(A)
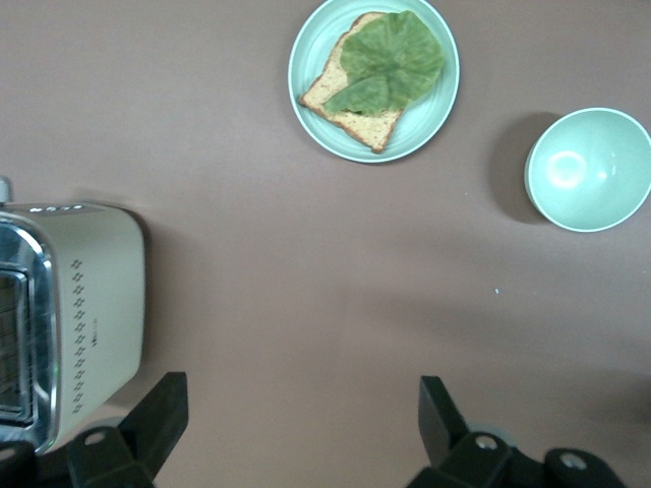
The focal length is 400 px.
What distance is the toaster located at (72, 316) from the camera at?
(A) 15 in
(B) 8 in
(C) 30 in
A
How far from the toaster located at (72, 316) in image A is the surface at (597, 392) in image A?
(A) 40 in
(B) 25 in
B
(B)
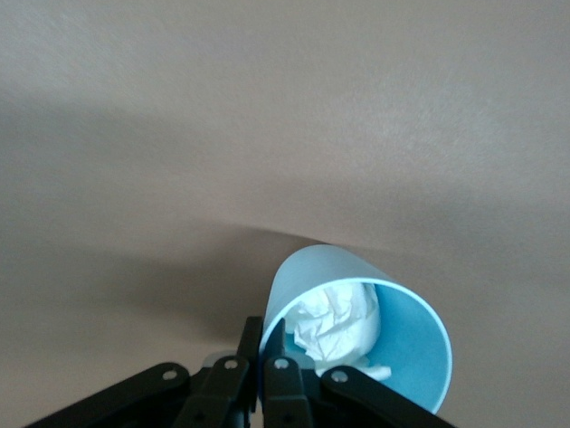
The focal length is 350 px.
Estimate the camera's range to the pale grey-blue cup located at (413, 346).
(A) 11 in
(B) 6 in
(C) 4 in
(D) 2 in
B
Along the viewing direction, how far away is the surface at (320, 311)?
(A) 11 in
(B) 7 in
B
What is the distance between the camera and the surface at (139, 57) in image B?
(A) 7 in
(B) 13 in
A
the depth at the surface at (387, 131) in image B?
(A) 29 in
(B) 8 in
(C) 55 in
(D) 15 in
B
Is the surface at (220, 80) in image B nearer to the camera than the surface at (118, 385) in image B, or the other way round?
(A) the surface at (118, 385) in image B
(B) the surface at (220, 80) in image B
A
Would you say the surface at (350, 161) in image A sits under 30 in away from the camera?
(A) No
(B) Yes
B
